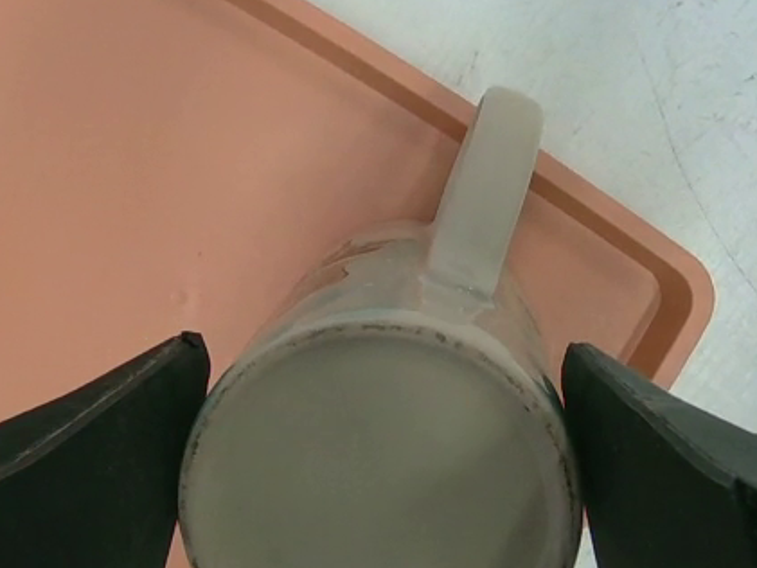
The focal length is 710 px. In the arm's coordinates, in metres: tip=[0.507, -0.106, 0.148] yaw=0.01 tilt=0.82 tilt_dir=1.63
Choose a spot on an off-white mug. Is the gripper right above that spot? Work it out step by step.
Off-white mug: pixel (382, 493)
Where the gripper would land: (380, 357)
Error right in the image: about 0.004 m
Error up in the image: about -0.015 m
Image right, in the arm's axes = (cos(yaw), sin(yaw)) = (cos(0.01), sin(0.01)) = (1.000, 0.010)
Image up, in the arm's axes = (-sin(yaw), cos(yaw)) = (-0.010, 1.000)
Move = error right * image right + error up * image up = 0.004 * (1.000, 0.010) + (-0.015) * (-0.010, 1.000) = (0.004, -0.015) m
New position = tip + move = (0.507, -0.106) + (0.004, -0.015) = (0.511, -0.121) m
Distance to move = sqrt(0.004^2 + (-0.015)^2) = 0.016 m
Lined up (within 0.02 m)? 0.016 < 0.02, so yes
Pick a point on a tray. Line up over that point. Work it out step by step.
Tray: pixel (139, 133)
Where the gripper would land: (380, 357)
Error right in the image: about -0.102 m
Error up in the image: about 0.062 m
Image right, in the arm's axes = (cos(yaw), sin(yaw)) = (cos(0.01), sin(0.01)) = (1.000, 0.010)
Image up, in the arm's axes = (-sin(yaw), cos(yaw)) = (-0.010, 1.000)
Move = error right * image right + error up * image up = -0.102 * (1.000, 0.010) + 0.062 * (-0.010, 1.000) = (-0.103, 0.061) m
New position = tip + move = (0.507, -0.106) + (-0.103, 0.061) = (0.404, -0.045) m
Distance to move = sqrt((-0.103)^2 + 0.061^2) = 0.120 m
Lined up before the move (within 0.02 m)? 0.120 >= 0.02, so no
